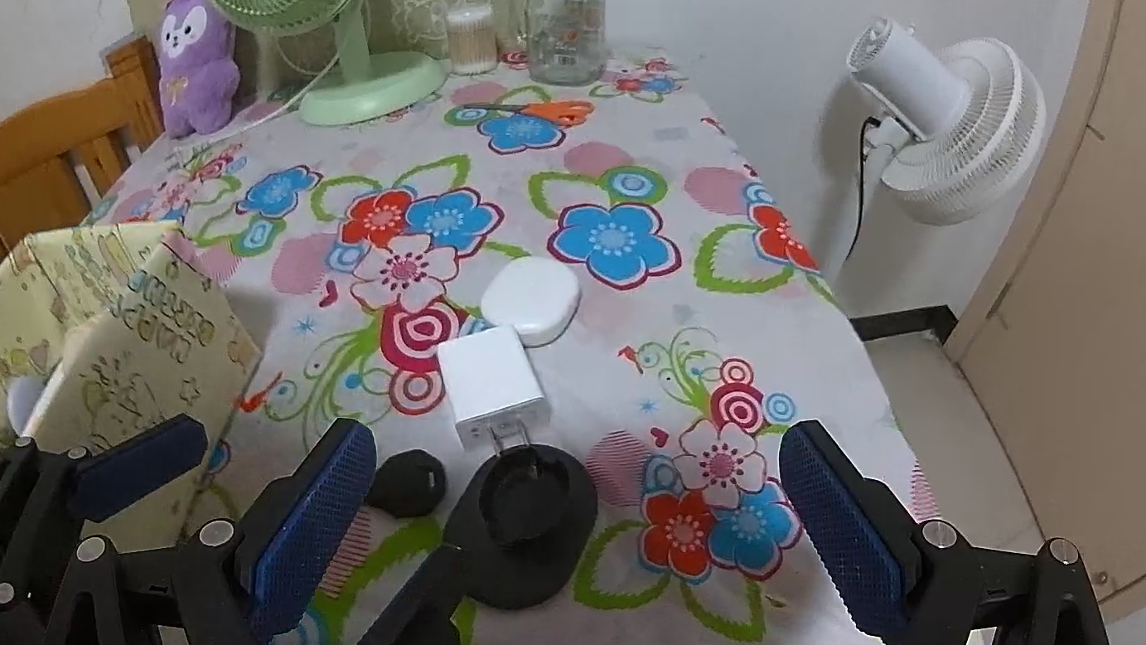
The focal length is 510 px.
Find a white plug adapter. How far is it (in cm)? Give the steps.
Location: (495, 393)
Endpoints: (448, 399), (535, 376)
Size in pixels = √((535 − 448)² + (399 − 376)²) = 90 px
True size ≈ 3.8 cm
Distance = focal length × true size / size in pixels = 510 × 3.8 / 90 = 21.5 cm
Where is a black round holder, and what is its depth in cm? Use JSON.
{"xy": [522, 520], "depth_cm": 18.0}
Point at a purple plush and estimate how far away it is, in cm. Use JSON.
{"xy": [200, 75], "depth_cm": 45.5}
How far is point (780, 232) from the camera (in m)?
0.32
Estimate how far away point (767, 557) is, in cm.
17.0
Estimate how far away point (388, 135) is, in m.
0.43
